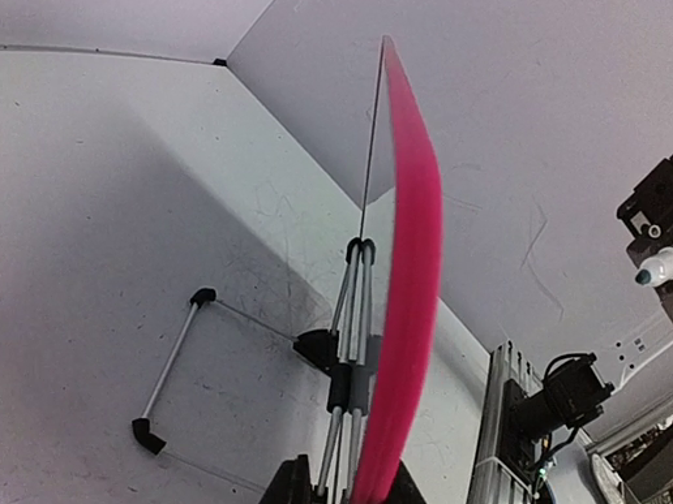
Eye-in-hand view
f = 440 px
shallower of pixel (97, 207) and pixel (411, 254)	Pixel (411, 254)
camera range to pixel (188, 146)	50.3 cm
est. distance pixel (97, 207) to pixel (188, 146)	18.5 cm
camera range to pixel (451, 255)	72.9 cm
